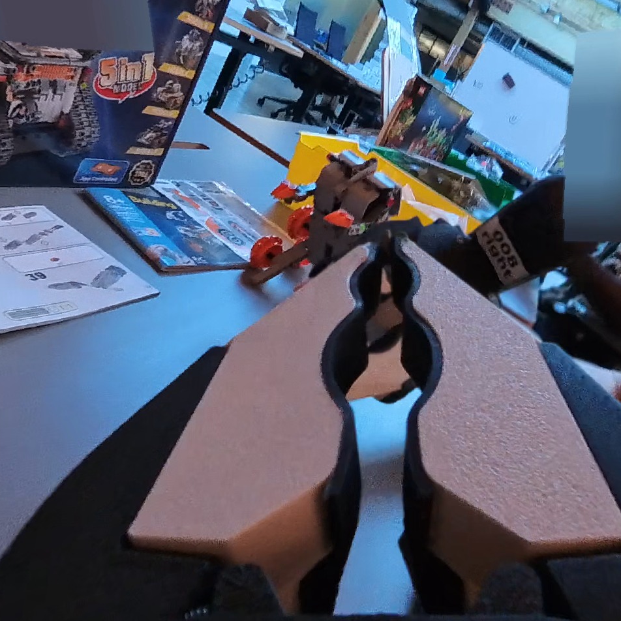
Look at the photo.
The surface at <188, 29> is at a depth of 48.6cm.
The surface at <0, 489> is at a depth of 25.4cm.
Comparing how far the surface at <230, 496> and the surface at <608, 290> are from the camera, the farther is the surface at <608, 290>.
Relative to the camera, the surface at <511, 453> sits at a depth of 7.2cm.
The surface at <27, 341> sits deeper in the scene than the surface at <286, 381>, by 24.2cm.
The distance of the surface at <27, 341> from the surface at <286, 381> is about 28.7cm.
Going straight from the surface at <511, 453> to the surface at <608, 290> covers 112.5cm.
